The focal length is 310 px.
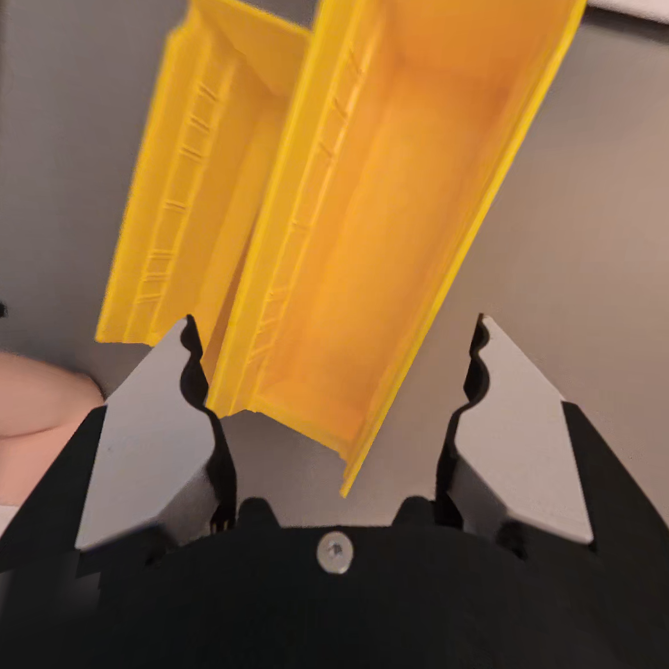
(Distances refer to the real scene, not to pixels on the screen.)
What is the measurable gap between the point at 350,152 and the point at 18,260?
1.619ft

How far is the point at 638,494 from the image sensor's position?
61 millimetres

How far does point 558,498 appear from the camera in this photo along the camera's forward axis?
61mm

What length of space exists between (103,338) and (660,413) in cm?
49.6

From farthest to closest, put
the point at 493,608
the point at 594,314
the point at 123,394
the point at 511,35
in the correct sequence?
the point at 594,314
the point at 511,35
the point at 123,394
the point at 493,608

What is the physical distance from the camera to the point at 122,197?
1.218ft

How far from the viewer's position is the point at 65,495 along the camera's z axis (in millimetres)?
64

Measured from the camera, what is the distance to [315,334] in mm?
294

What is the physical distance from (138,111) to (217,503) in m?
0.432

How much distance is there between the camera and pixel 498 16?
158mm

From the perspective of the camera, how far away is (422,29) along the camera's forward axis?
0.185 meters

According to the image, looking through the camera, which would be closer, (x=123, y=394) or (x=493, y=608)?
(x=493, y=608)

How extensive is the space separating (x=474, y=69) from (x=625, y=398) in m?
0.290

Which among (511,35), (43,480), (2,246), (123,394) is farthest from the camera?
(2,246)

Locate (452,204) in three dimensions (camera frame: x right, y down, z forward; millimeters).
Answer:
(91, -100, 237)

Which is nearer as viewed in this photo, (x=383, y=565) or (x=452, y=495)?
(x=383, y=565)

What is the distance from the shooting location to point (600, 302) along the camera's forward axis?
26.2 centimetres

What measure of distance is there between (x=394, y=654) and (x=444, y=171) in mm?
267

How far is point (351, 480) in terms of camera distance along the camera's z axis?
18.9 cm

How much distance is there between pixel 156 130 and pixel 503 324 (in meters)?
0.327

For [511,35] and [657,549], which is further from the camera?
[511,35]

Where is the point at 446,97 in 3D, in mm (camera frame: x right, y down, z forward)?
(82, -172, 225)

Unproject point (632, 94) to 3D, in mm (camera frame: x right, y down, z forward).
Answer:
(224, -180, 230)
